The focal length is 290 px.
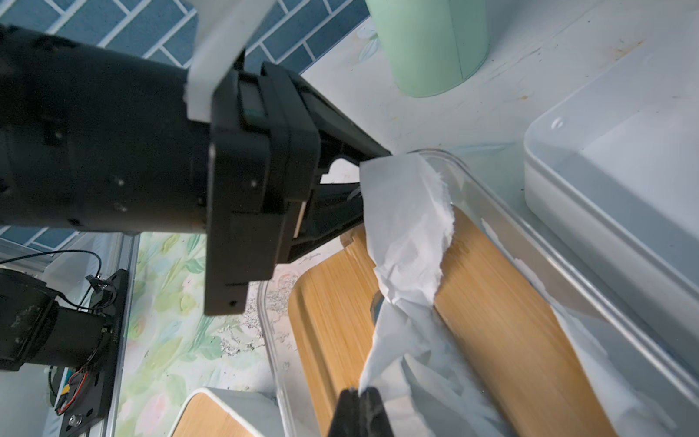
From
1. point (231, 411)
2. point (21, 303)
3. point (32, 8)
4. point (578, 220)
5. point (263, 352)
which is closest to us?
point (578, 220)

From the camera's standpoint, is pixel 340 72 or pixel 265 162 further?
pixel 340 72

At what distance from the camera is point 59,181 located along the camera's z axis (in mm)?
83

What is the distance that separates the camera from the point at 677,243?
17.0cm

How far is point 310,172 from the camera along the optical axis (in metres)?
0.09

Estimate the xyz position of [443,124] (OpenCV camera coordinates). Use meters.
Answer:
(0.095, -0.087, 0.299)

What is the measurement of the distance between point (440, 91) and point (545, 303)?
0.26 meters

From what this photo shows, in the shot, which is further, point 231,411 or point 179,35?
point 179,35

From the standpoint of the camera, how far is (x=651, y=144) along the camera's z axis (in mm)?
203

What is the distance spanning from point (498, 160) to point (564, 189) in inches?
3.77

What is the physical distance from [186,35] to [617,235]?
1.903ft

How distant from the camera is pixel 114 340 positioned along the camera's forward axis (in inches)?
14.75

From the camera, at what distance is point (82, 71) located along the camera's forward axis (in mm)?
85

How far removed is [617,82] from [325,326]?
8.96 inches

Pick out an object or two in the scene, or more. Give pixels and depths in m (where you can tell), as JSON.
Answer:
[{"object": "bamboo board", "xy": [518, 324], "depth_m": 0.111}, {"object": "tissue paper", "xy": [409, 233]}]

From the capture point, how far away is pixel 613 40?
0.848 feet

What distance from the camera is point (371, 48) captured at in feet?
1.40

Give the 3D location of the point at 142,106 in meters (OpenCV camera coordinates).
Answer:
(-0.061, -0.031, 0.089)
